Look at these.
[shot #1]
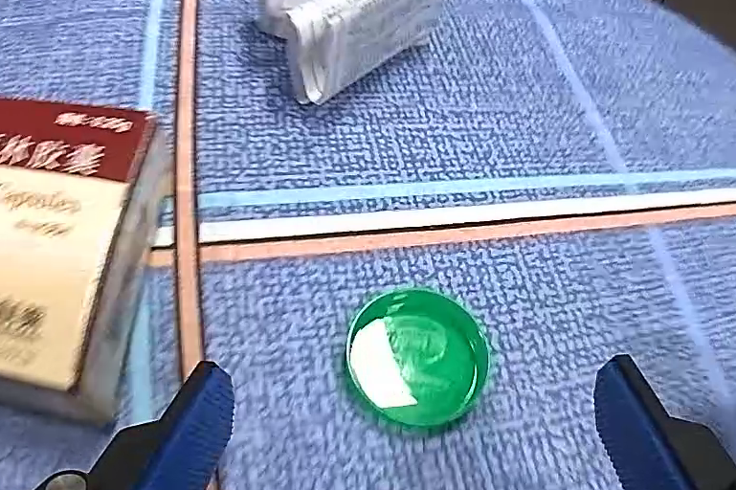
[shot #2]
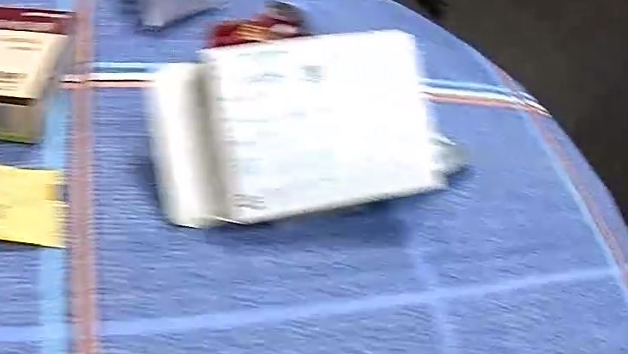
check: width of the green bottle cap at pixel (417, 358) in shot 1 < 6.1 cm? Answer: yep
